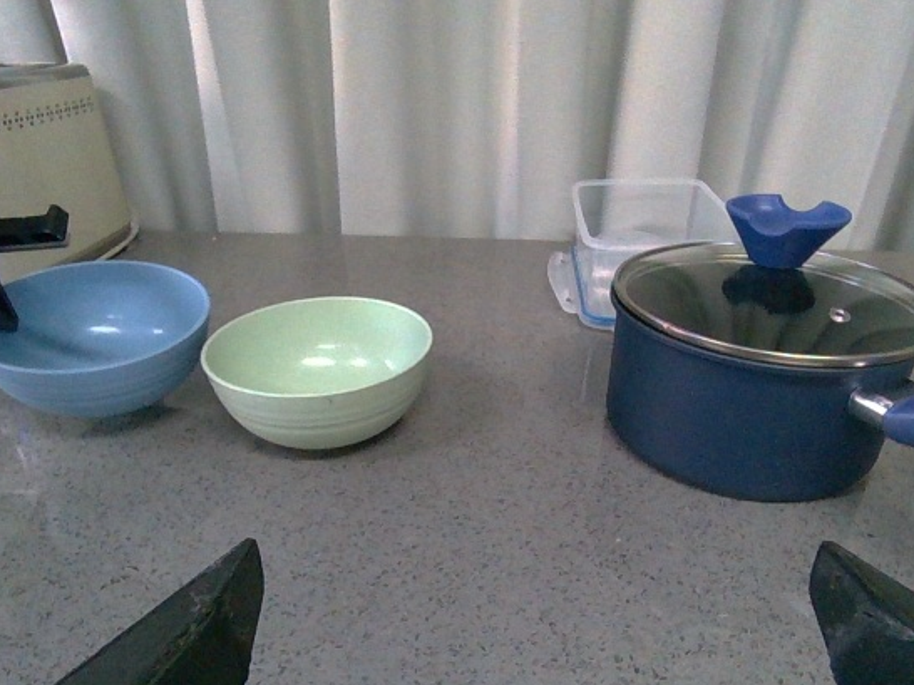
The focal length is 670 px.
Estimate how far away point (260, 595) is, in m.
0.100
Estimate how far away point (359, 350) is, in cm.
45.8
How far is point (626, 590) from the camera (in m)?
0.299
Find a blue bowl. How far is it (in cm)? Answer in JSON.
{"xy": [112, 332], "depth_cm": 46.3}
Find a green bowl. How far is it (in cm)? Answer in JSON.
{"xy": [318, 374], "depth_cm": 45.0}
